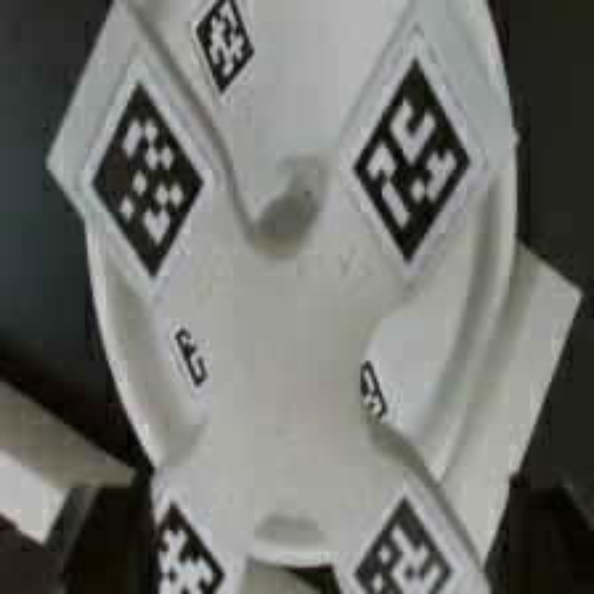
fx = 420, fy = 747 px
From the camera's point of view, which is nearer: the disc at pixel 306,399 or the spot at 49,285?
=> The disc at pixel 306,399.
